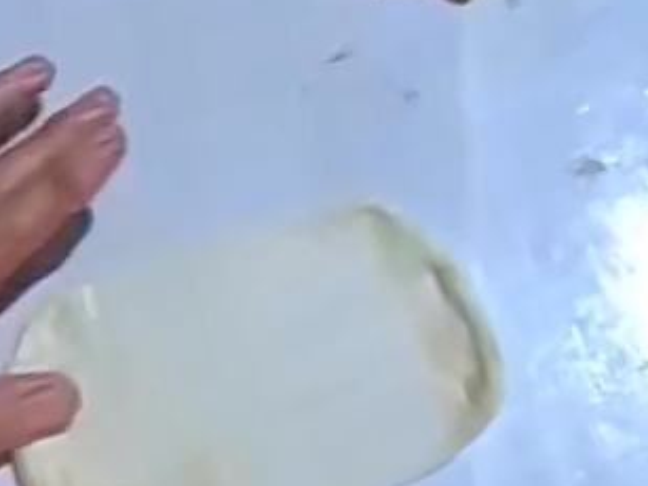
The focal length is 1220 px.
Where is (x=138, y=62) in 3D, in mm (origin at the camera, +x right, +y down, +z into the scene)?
(-63, -61, 414)

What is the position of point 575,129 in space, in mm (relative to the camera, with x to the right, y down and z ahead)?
(84, -38, 403)

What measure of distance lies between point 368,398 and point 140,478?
7.1cm

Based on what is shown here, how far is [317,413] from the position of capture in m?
0.37

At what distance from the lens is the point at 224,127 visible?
411mm

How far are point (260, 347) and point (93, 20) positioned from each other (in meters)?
0.13

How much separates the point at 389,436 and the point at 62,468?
0.10 metres

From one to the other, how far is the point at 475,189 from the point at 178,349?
109 millimetres

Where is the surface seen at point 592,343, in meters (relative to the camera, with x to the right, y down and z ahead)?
(0.083, 0.031, 0.377)

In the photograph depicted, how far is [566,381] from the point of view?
372 millimetres

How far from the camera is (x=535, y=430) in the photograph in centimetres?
36.7

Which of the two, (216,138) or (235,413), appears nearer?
(235,413)

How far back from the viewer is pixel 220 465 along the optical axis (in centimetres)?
36.6

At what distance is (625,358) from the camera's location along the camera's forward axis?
14.79 inches

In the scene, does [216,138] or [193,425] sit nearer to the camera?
[193,425]

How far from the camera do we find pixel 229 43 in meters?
0.41

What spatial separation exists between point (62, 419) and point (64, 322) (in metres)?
0.03

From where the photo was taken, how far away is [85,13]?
0.42 m

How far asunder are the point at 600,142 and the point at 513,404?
0.311ft

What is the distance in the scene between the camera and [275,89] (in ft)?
1.35

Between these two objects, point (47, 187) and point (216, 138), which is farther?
point (216, 138)
